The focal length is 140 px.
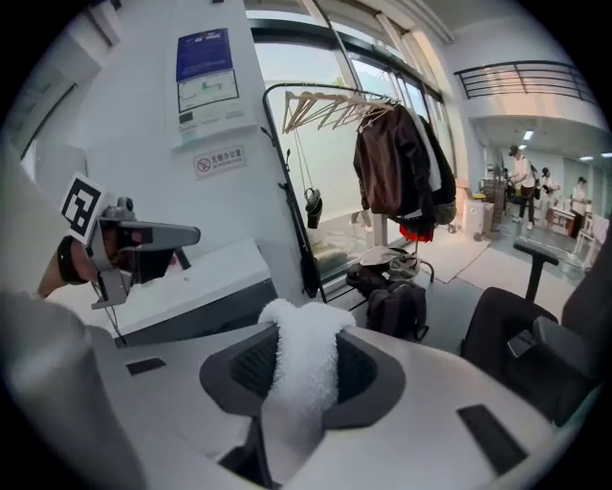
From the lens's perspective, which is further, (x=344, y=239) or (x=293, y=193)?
(x=344, y=239)

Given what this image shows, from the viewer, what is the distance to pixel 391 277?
3.517 feet

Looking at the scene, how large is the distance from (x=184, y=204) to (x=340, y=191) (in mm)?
1076

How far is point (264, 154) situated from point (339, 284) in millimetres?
1164

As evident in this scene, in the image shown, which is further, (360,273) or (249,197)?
(360,273)

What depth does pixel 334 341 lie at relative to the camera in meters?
0.090

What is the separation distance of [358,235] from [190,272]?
1.464 meters

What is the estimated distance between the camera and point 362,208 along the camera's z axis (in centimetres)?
116.4

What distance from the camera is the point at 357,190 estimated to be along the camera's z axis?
1176 millimetres

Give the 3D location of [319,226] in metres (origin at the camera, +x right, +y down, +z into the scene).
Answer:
(0.125, -0.206, 1.288)

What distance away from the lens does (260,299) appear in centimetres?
38.2

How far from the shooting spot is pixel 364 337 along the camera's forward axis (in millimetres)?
78

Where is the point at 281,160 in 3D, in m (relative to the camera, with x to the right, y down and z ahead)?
(-0.114, -0.416, 0.608)

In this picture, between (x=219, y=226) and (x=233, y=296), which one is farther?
(x=219, y=226)

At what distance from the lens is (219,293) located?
0.339 m

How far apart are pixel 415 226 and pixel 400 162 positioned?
666mm

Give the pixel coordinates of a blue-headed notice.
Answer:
(205, 69)

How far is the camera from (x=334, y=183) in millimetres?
1064
